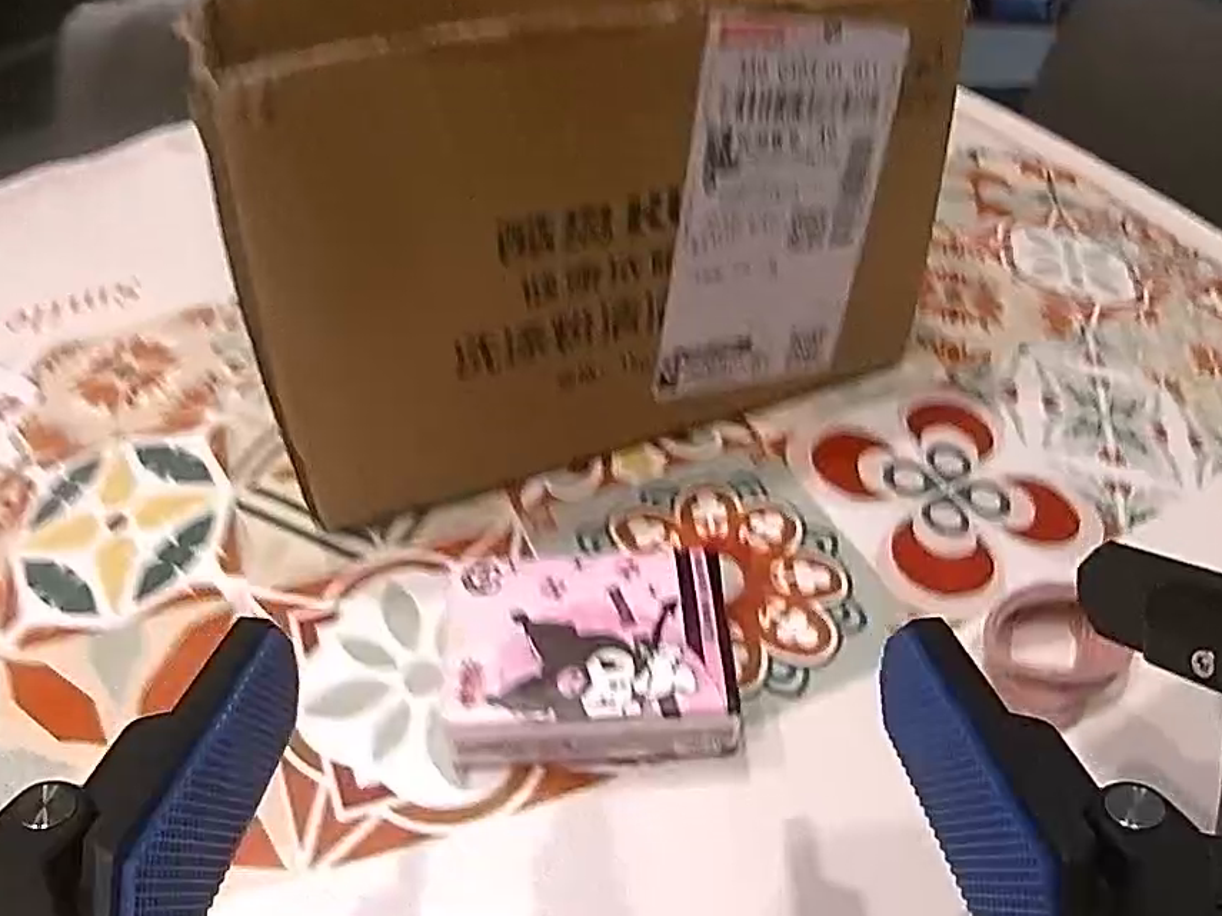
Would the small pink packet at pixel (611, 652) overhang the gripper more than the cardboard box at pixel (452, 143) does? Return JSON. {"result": "no"}
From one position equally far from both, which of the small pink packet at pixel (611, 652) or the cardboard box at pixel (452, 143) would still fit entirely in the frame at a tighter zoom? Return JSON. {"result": "the small pink packet"}
